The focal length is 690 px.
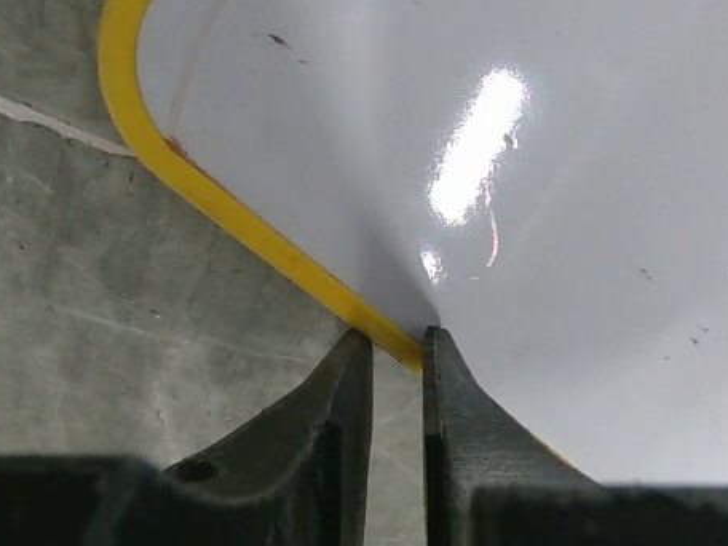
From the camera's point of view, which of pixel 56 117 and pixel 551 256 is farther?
pixel 551 256

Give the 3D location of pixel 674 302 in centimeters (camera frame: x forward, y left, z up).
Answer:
(15.7, -7.3, -0.7)

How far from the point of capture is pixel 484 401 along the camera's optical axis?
10.0 cm

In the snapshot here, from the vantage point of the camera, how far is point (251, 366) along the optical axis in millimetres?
152

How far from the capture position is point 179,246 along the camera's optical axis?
0.135 metres

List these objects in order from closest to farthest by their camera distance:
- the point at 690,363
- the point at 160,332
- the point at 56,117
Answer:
the point at 56,117
the point at 160,332
the point at 690,363

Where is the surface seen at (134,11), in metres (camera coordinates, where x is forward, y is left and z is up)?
(0.110, 0.035, 0.041)

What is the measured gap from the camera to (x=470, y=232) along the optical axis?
13.9 cm

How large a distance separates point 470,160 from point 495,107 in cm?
1.1

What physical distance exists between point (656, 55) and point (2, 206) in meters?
0.122

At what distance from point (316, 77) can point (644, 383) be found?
112mm

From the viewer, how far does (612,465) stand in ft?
0.603

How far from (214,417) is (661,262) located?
4.18 inches

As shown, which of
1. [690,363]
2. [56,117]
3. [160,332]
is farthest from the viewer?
[690,363]

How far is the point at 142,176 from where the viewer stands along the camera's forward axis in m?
0.127

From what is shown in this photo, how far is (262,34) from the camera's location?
11.4 cm

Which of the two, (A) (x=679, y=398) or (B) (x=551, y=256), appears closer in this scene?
(B) (x=551, y=256)

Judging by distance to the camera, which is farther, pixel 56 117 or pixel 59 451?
pixel 59 451

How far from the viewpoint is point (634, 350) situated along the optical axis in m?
0.162

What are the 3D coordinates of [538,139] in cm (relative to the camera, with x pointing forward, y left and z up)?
(13.1, -3.4, 2.6)

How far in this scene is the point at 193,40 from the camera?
0.371 feet

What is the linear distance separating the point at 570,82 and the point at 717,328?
79 mm

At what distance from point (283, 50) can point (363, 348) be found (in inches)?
2.14
